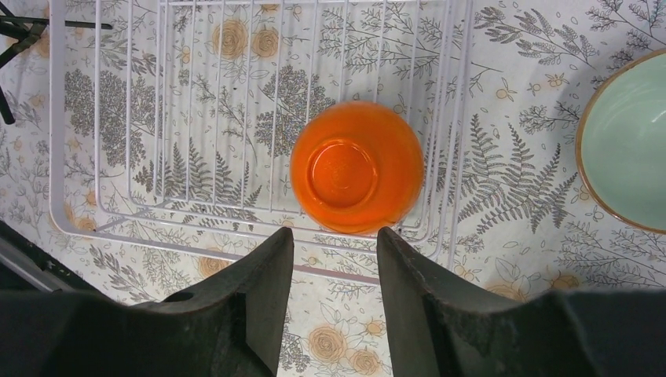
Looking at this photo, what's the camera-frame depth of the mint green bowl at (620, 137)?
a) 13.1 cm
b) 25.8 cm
b
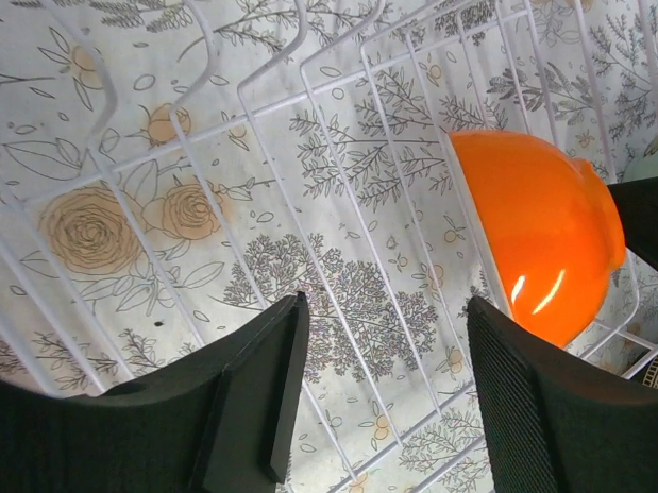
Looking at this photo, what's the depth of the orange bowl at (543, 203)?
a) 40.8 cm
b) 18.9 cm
b
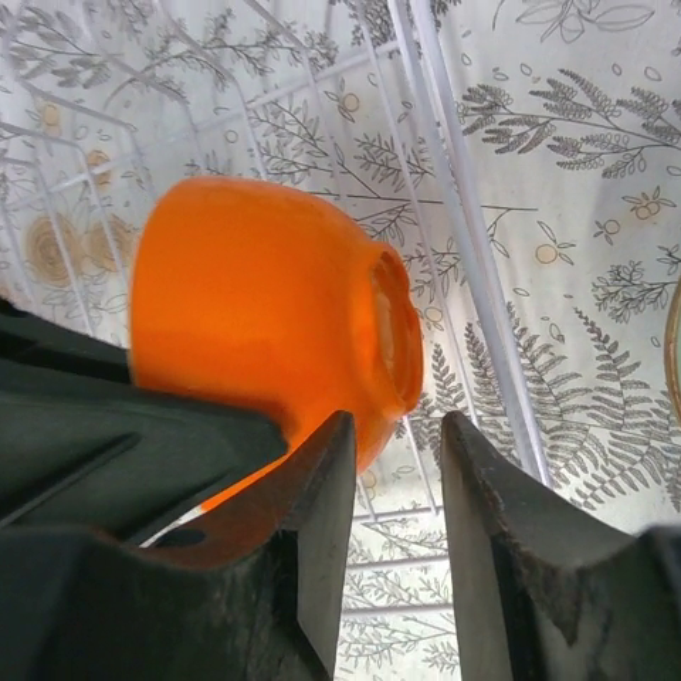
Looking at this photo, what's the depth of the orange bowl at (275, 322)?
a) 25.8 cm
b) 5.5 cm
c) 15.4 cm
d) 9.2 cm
c
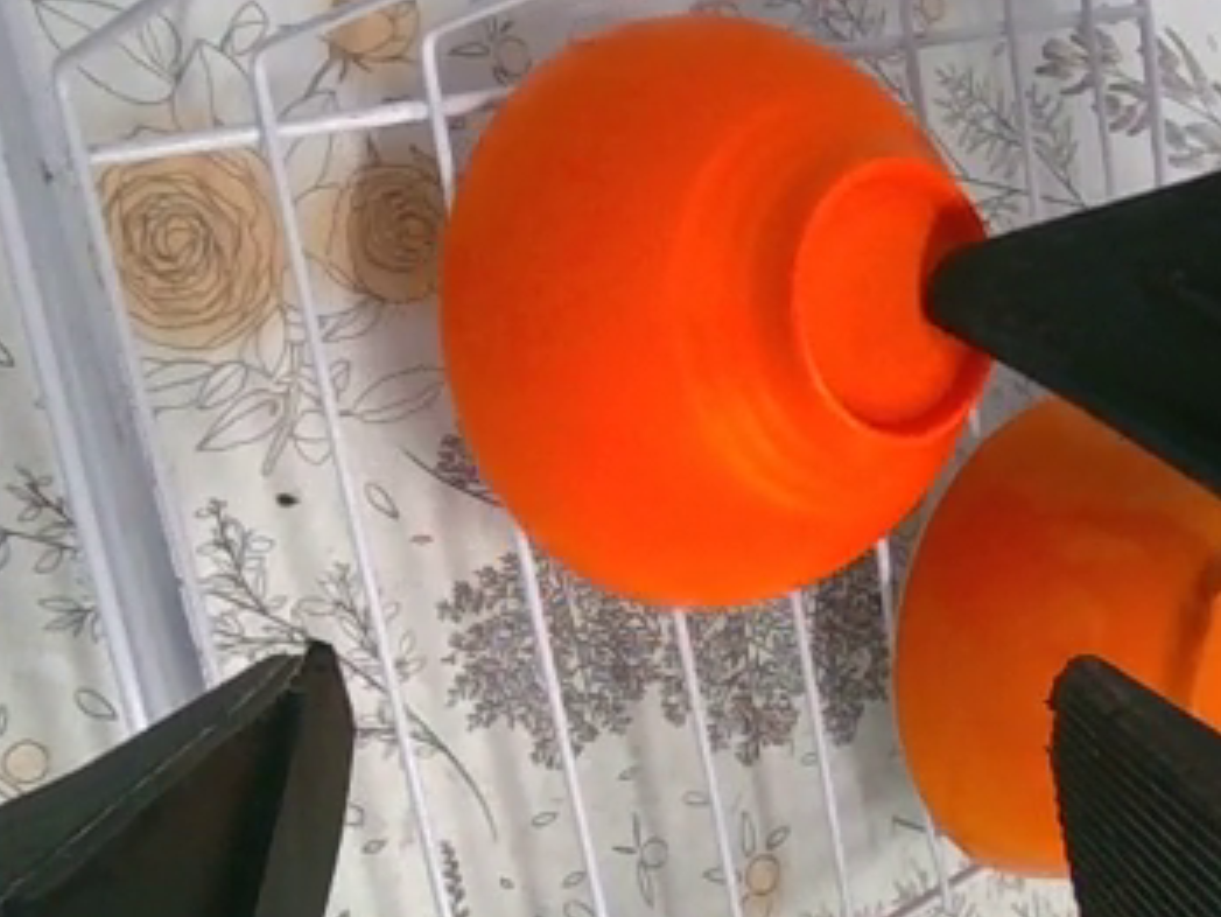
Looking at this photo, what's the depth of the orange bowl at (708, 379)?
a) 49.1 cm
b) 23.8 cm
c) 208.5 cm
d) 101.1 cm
b
